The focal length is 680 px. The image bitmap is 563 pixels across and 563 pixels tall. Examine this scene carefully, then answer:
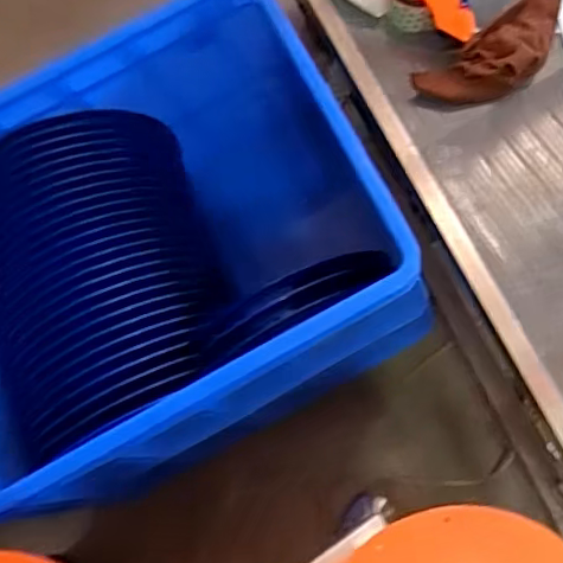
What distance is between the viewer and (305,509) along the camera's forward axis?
112.6 centimetres

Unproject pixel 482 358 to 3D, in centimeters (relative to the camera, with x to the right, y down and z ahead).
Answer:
(33.6, 12.6, 112.1)

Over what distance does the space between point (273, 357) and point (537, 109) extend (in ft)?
1.38

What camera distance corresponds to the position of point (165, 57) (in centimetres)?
97.0

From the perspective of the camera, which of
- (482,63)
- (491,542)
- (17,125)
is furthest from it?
(17,125)

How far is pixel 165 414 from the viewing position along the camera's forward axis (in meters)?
0.78

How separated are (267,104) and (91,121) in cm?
28.1

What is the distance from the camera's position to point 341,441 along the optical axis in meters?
1.16

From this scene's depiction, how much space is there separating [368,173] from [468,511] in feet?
1.21

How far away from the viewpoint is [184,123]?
1.12 meters

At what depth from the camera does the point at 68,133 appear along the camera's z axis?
3.271 feet

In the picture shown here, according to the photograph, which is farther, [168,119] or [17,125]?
[168,119]

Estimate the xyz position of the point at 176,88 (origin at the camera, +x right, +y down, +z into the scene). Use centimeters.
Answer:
(-16.2, -30.1, 104.6)

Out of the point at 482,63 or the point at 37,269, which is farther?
the point at 37,269

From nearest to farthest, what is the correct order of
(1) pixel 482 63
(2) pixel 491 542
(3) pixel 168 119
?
1. (2) pixel 491 542
2. (1) pixel 482 63
3. (3) pixel 168 119

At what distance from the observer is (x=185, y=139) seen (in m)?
1.16

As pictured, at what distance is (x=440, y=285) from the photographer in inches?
45.13

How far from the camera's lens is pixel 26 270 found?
990 mm

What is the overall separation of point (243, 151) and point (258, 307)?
0.46m

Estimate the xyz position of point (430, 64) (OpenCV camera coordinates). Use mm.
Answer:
(191, -280, 828)

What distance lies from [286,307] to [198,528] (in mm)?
472

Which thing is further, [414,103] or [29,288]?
[29,288]

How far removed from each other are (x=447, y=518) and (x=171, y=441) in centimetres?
43.2
